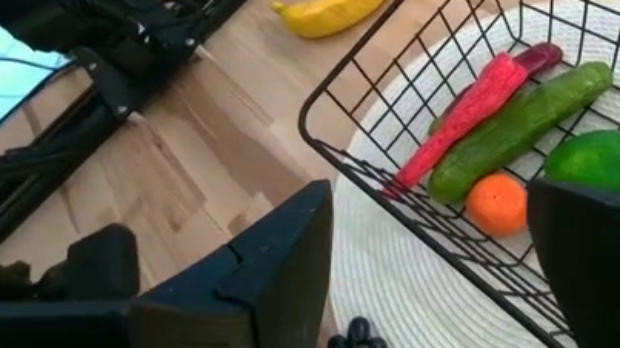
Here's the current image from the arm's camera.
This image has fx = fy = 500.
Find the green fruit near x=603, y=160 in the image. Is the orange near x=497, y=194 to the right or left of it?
Left
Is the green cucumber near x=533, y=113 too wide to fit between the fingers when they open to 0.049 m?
Nope
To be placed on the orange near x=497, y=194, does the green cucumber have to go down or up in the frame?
Down
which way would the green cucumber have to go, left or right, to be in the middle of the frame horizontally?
Left
